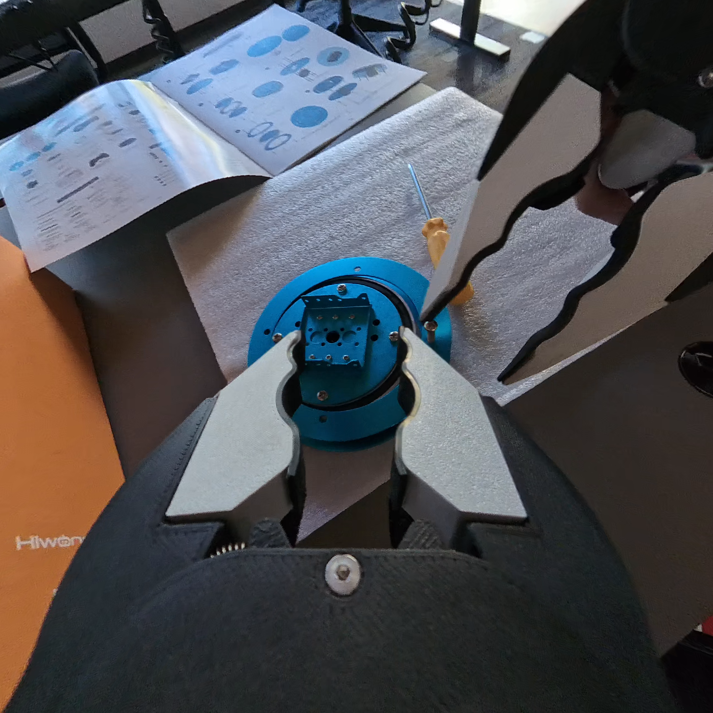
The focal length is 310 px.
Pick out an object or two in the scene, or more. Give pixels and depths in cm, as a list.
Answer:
- square blue bracket [335,335]: 18.3 cm
- blue metal disc [343,428]: 15.5 cm
- white foam mat [343,184]: 27.2 cm
- black round cap [700,366]: 16.9 cm
- yellow-handled screwdriver [434,235]: 21.3 cm
- orange box [37,390]: 16.2 cm

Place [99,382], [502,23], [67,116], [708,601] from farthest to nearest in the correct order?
[502,23] > [67,116] > [99,382] > [708,601]

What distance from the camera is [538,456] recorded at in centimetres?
7.5

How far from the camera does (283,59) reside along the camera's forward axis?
385mm

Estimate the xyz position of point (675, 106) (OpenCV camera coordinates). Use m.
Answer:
(0.106, -0.084, 0.106)

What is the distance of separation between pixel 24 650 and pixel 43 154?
1.432 ft

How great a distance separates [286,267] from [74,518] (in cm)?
19.0

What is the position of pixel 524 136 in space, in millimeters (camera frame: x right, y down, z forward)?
(63, -83, 119)

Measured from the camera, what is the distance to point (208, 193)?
29.5cm

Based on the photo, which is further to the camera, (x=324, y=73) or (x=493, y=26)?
(x=493, y=26)

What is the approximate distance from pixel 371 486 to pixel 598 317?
5.02 inches

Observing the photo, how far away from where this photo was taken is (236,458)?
73 millimetres

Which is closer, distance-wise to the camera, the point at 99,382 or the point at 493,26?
the point at 99,382

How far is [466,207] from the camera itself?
13.5 centimetres

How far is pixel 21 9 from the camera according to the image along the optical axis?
77.7cm

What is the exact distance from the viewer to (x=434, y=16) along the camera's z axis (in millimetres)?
1885

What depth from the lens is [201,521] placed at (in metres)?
0.061

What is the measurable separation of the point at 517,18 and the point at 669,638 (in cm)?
270.2
